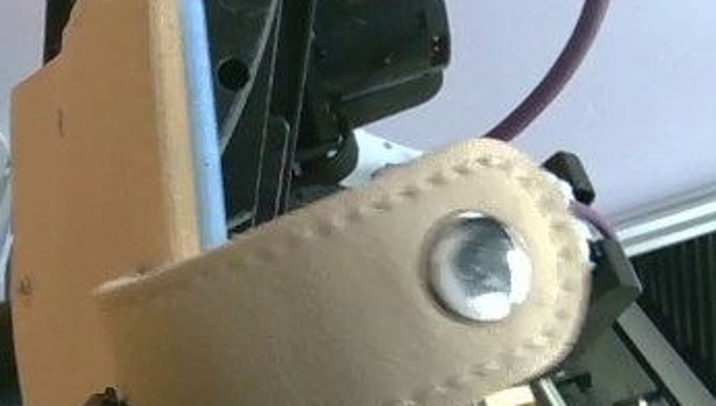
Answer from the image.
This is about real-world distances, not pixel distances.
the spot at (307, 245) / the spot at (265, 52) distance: 15.9 cm
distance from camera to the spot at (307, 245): 9.0 cm
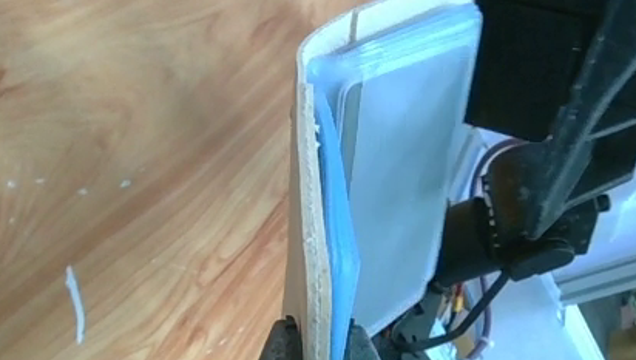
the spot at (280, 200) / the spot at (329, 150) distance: 30.7 cm
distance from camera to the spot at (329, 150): 12.6 cm
